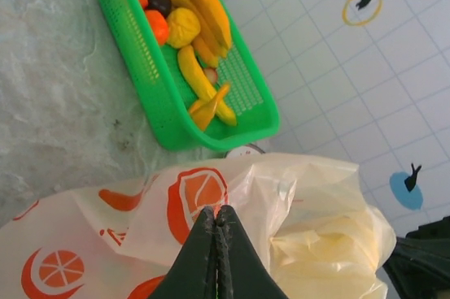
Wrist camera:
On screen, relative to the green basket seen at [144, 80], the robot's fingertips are lower.
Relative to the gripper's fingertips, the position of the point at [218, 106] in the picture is higher.
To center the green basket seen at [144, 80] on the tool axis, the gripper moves 0.101 m left and 0.096 m down.
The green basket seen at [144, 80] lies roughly 0.388 m from the fingertips.
